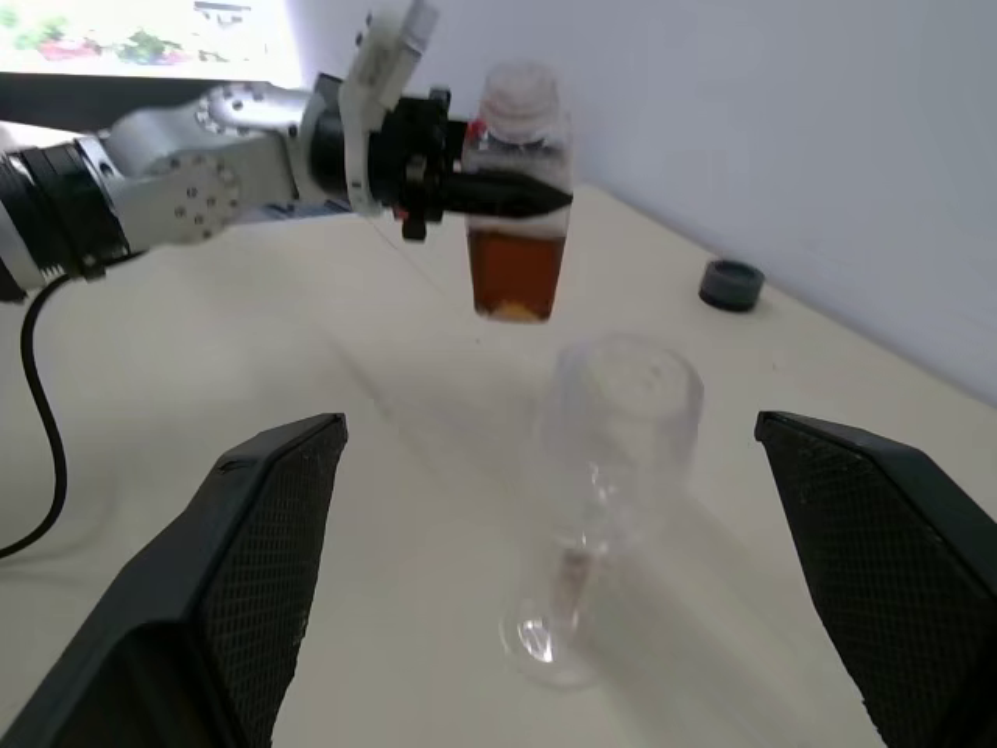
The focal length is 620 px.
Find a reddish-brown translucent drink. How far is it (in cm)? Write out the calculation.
Pixel: (514, 275)
Edge pixels: (470, 273), (556, 281)
Span in pixels = √((556 − 470)² + (281 − 273)²) = 86 px
Real span ≈ 5.1 cm
Distance from the camera = focal length × real span ÷ span in pixels = 620 × 5.1 ÷ 86 = 36.8 cm
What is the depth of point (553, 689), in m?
0.310
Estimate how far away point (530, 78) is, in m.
0.302
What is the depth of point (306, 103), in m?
0.325
